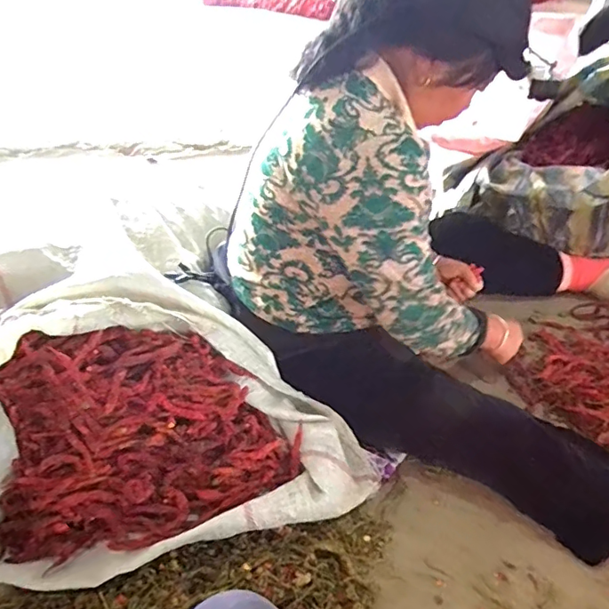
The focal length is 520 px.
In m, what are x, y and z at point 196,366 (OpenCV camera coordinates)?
(-0.170, 0.099, 0.827)

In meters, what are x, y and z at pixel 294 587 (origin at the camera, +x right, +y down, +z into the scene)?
(-0.013, 0.367, 0.669)

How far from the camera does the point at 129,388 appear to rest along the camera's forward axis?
0.774 meters

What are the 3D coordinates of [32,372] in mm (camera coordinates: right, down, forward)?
(-404, 102, 779)

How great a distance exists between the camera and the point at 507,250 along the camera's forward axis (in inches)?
50.37

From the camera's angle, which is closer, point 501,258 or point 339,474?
point 339,474

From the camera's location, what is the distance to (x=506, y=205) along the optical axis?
123.2cm

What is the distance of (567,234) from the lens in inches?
47.70

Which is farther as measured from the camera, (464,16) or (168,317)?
(168,317)

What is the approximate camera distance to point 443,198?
1.368m

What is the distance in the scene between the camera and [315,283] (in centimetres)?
85.8

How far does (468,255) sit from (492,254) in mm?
56

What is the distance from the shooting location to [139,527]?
0.714 meters

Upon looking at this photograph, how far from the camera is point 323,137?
0.749 meters

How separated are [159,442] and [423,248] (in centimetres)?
47.8

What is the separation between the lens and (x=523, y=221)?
4.015 feet

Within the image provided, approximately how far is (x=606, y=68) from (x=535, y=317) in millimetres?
580

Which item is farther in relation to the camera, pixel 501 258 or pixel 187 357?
pixel 501 258

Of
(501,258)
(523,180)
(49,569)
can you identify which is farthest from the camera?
(501,258)

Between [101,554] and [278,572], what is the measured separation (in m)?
0.241

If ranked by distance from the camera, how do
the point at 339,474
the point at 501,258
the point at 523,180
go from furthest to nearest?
the point at 501,258 → the point at 523,180 → the point at 339,474

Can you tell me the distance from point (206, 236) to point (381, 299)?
42.8 cm

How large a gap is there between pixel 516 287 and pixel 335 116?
727mm
